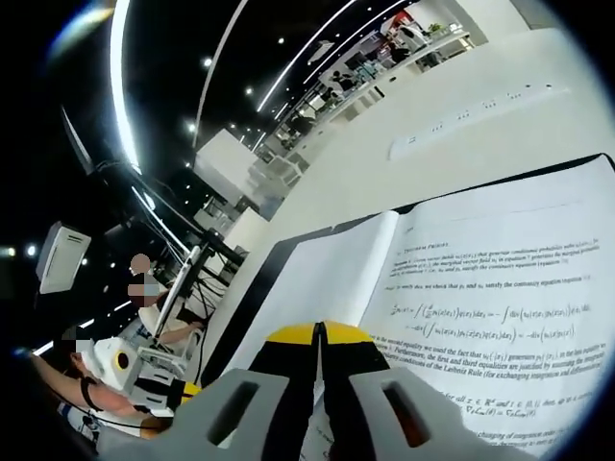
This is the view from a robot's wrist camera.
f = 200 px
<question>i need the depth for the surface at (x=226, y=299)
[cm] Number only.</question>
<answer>45.4</answer>
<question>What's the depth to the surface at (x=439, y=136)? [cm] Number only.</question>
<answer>19.0</answer>
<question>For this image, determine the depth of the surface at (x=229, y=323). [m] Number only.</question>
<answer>0.325</answer>
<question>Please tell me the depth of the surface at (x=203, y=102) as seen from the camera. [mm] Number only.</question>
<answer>2639</answer>
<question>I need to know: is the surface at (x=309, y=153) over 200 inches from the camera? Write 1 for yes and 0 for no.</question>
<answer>0</answer>
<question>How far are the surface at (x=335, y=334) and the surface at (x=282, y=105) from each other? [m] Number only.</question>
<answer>5.525</answer>
